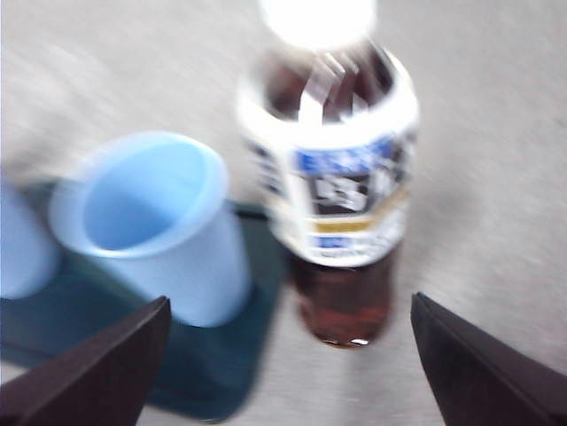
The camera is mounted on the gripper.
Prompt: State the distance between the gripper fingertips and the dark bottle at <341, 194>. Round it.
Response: 2 in away.

